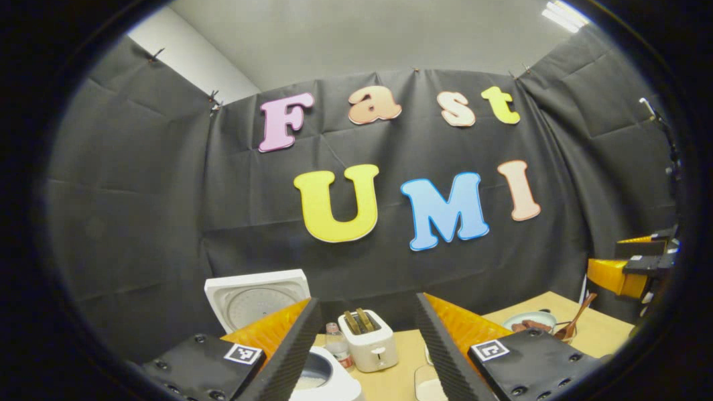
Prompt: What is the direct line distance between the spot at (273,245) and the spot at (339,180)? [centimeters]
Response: They're about 44.0 centimeters apart.

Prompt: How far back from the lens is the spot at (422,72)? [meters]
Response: Estimated at 1.005 meters.

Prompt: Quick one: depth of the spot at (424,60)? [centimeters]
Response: Somewhere near 194.0 centimeters.

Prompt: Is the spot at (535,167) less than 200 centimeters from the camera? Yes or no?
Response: Yes.

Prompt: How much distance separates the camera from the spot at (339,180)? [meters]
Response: About 0.923 meters.

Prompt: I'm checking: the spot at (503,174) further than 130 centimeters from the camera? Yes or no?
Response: No.

